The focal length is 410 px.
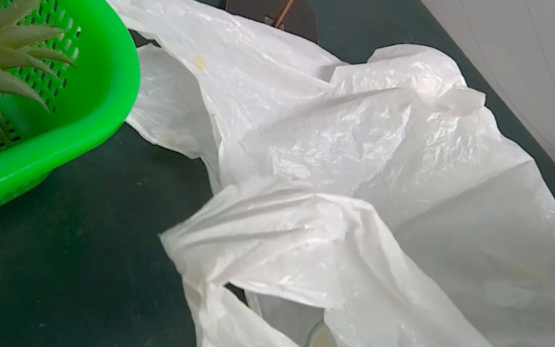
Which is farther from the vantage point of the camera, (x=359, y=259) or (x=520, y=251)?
(x=520, y=251)

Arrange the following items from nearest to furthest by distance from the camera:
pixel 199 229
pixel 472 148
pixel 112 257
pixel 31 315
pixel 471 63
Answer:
pixel 199 229 < pixel 31 315 < pixel 112 257 < pixel 472 148 < pixel 471 63

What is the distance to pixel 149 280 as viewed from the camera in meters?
0.264

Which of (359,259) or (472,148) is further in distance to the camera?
(472,148)

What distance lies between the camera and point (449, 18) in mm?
800

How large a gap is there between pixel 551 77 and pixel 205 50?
0.657 m

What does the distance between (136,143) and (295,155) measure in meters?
0.121

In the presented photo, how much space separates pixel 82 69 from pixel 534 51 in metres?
0.740

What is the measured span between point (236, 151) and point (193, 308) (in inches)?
4.51

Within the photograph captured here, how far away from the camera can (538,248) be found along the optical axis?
28.4 cm

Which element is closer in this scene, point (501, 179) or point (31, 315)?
point (31, 315)

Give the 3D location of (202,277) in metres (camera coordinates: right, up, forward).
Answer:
(-0.035, -0.044, 0.188)

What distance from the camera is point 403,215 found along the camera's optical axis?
0.329m

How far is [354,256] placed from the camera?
213 mm

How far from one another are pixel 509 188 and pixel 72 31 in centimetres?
30.1

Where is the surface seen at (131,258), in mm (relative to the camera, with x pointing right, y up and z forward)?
(-95, -51, 265)

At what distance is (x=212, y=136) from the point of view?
28.9cm

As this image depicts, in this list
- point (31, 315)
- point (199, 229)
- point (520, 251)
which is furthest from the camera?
point (520, 251)

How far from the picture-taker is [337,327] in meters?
0.213

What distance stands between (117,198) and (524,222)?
10.92 inches

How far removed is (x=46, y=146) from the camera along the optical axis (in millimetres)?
174

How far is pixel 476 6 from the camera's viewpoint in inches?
30.02

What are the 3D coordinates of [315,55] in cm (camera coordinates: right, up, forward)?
(2.9, 8.8, 32.6)
